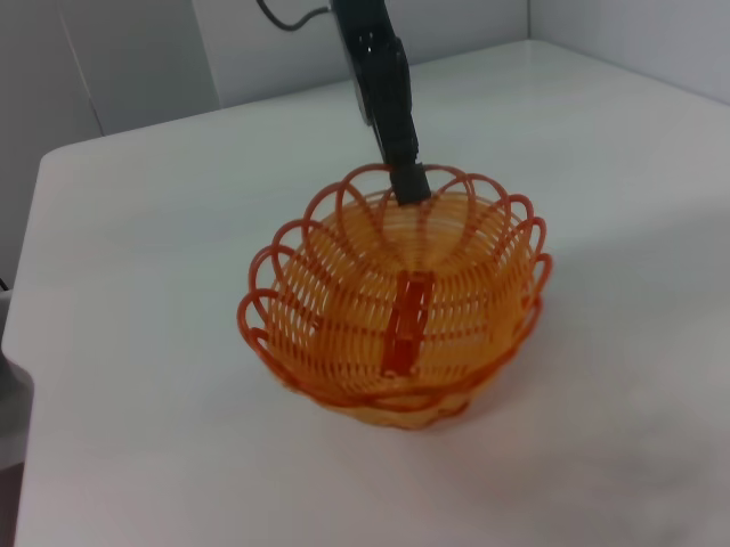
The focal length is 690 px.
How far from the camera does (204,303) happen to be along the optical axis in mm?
440

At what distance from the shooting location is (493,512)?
0.274 meters

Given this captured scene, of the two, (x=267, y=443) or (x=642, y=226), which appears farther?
(x=642, y=226)

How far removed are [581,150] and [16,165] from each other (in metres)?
0.922

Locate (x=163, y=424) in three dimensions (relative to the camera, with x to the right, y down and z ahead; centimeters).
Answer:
(-10.4, 7.4, 34.6)

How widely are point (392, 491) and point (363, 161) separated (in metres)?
0.376

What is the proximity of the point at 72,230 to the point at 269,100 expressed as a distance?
324mm

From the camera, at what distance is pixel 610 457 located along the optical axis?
0.947 feet

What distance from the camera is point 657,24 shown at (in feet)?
2.147

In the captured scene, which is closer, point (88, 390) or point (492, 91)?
point (88, 390)

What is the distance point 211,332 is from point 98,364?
0.065 m

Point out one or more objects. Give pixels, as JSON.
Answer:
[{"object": "basket", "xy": [342, 286]}]

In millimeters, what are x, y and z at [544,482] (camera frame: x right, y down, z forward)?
(70, 84, 282)

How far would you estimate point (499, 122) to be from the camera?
2.124 feet

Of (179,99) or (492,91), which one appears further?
(179,99)

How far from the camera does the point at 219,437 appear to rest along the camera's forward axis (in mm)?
332

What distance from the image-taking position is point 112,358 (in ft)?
1.318

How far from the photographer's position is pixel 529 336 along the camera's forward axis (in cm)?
36.3
